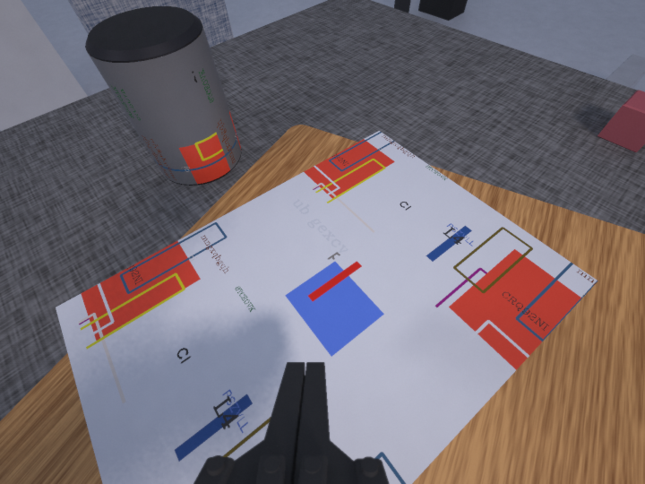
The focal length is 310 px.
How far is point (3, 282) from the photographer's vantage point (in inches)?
8.75

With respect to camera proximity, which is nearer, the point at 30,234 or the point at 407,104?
the point at 30,234

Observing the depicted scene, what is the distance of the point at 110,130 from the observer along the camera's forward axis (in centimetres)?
32.2

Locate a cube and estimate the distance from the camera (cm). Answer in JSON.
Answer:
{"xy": [628, 124], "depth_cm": 26.5}

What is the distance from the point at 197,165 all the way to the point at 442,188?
7.93 inches

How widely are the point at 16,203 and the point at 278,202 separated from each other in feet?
0.75

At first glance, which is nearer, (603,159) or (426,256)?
(426,256)

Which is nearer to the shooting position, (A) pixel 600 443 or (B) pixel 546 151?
(A) pixel 600 443

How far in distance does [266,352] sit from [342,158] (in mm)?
180

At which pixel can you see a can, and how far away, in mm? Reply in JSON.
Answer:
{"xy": [168, 90], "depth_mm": 200}

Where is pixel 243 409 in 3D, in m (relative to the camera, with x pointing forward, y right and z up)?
(0.169, -0.044, -0.092)

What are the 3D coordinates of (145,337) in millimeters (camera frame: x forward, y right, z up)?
(194, -112, -60)

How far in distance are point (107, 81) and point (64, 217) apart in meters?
0.12

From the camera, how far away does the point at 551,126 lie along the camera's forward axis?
11.71 inches

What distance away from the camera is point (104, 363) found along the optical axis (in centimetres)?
18.6

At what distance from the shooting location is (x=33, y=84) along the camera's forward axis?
113.7cm

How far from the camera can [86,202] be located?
0.27 metres

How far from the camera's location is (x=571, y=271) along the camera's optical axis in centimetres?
20.9

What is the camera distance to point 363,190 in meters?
0.26
